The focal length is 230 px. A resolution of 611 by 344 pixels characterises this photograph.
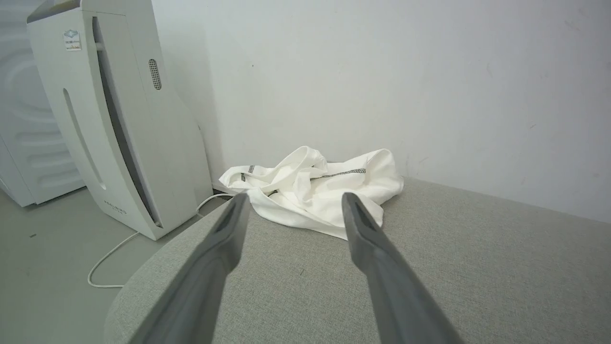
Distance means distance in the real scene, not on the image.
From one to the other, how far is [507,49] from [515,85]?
0.076 metres

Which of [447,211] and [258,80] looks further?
[258,80]

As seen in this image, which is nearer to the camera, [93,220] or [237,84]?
[237,84]

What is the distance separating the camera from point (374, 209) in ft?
1.081

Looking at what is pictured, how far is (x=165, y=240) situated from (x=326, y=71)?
32.47 inches

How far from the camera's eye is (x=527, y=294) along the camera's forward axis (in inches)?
9.20

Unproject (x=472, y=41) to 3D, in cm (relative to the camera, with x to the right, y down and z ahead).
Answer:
(36.3, -26.9, 49.6)

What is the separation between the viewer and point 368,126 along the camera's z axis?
67.8 centimetres

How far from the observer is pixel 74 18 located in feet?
1.748

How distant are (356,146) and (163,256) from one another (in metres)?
0.559

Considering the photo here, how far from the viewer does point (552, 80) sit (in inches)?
17.96

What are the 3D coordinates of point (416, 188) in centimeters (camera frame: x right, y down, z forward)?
(21.8, 4.3, 45.8)

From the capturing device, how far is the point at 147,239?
0.896 meters

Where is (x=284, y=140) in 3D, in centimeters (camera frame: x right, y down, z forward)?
(-6.8, -9.1, 84.0)

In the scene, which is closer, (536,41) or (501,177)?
(536,41)

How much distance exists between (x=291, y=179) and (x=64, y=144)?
1208mm

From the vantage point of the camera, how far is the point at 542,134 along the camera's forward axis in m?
0.496

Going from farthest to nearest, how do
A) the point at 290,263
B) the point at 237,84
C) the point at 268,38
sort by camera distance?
the point at 237,84
the point at 268,38
the point at 290,263

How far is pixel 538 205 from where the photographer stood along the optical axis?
0.547 metres

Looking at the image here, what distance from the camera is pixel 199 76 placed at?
911 mm

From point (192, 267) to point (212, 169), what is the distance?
1109 mm

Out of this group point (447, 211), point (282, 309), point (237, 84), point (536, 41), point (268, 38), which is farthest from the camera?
point (237, 84)

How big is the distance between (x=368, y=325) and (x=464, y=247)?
0.167m
